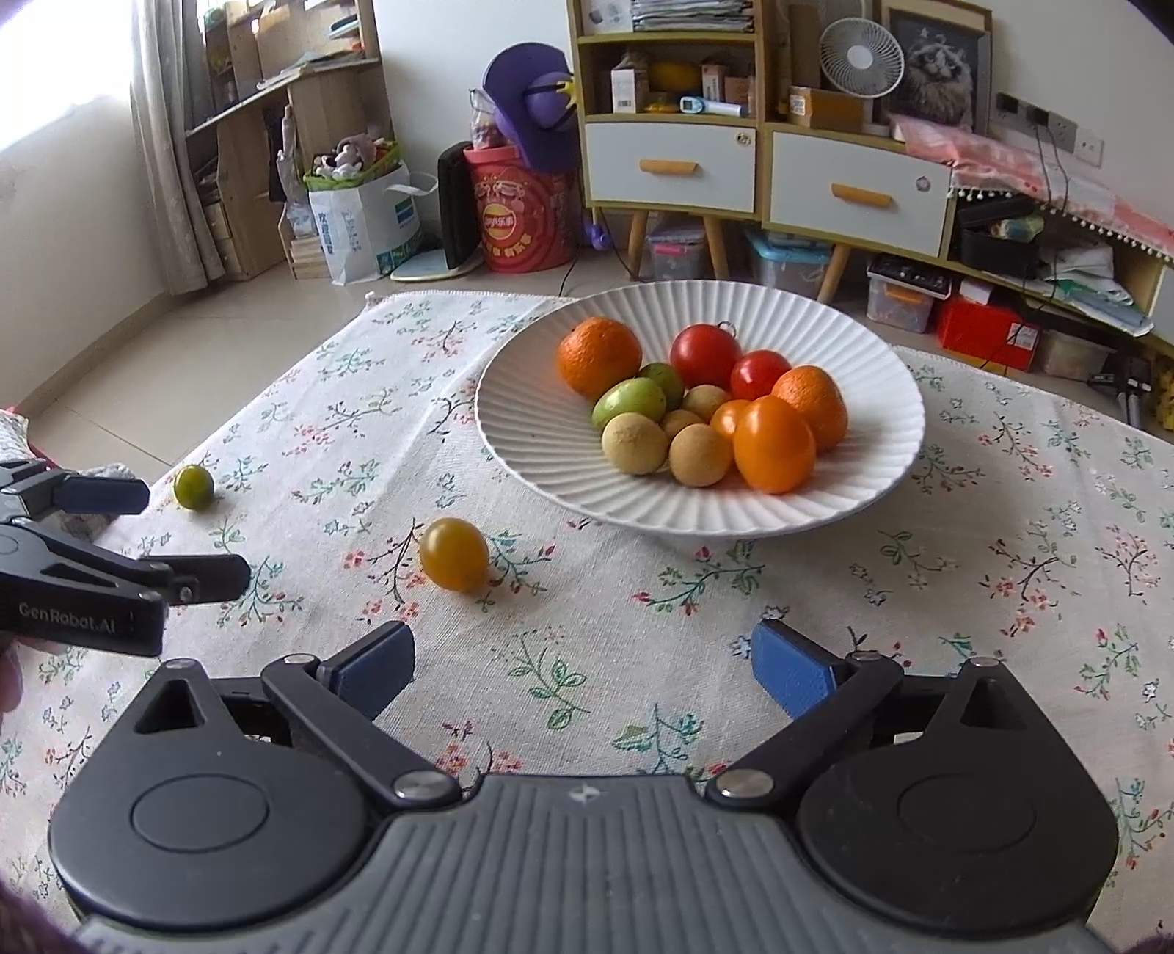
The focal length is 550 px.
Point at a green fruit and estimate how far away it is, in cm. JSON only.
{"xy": [637, 395], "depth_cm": 23.5}
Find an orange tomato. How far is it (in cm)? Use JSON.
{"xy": [772, 439], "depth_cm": 19.2}
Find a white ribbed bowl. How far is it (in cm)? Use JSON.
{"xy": [532, 419], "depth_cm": 25.2}
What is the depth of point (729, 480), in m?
0.22
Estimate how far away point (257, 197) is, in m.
1.61
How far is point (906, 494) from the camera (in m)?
0.23
